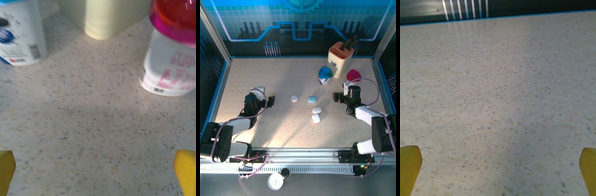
Kindly provide the distance between the pink-lidded cup near (183, 53) and the blue-lidded cup near (5, 32). Use cm. Roughly is fine. Format: JSON
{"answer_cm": 16}
Which is farther from the spot the photo was taken from, the pink-lidded cup near (183, 53) or the blue-lidded cup near (5, 32)? Format: JSON
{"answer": "blue-lidded cup"}
Depth check: which is nearer the camera, point (31, 161) or point (128, 88)? Format: JSON
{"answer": "point (31, 161)"}
I'm checking: point (54, 103) further than 40 cm from the camera? Format: JSON
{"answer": false}
depth of point (114, 77) relative to point (47, 183), how much more
Use cm. Roughly is fine. Format: JSON
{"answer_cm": 6}
need distance point (54, 103) to point (31, 161)
Use cm. Roughly is fine. Format: JSON
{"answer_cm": 7}
what is distance of point (28, 115) to the camera
Use cm. Roughly is fine. Format: JSON
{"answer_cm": 17}
I'd like the distance from the camera to point (166, 139). Use cm. Roughly is fine. Format: JSON
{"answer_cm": 17}
